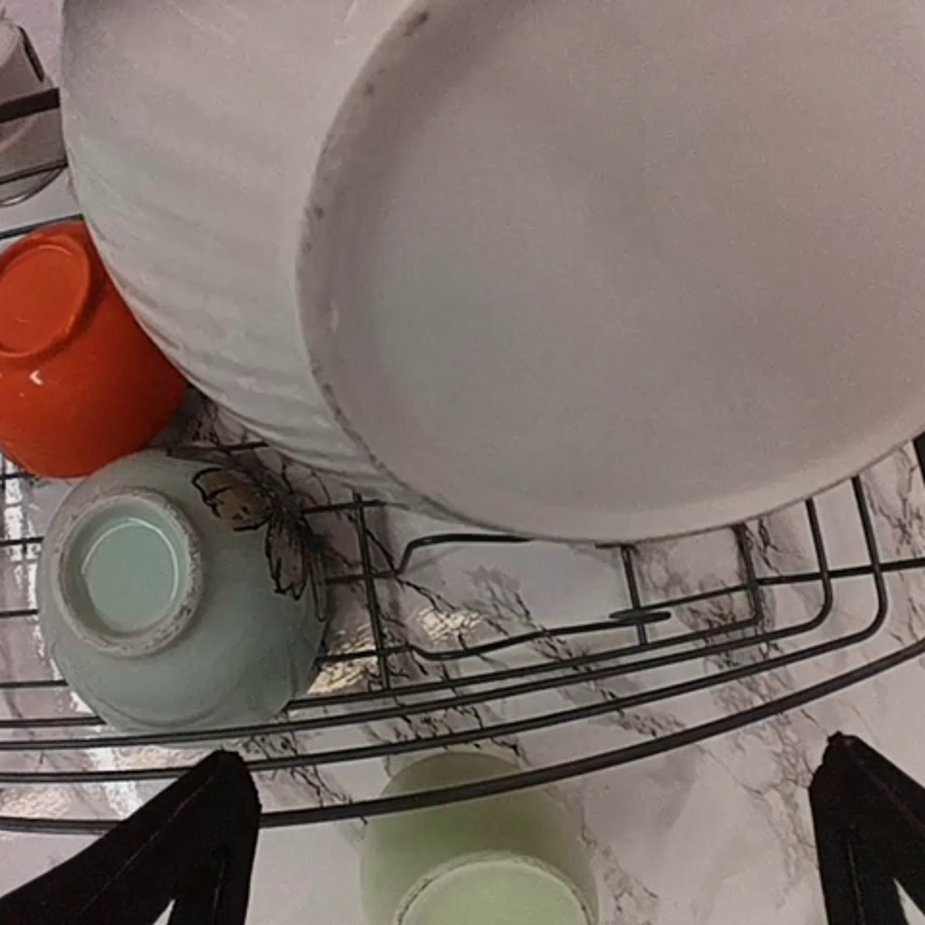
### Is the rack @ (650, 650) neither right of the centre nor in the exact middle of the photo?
No

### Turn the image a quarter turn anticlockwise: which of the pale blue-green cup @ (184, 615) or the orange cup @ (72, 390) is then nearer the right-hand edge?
The pale blue-green cup

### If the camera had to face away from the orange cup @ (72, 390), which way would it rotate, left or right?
Right

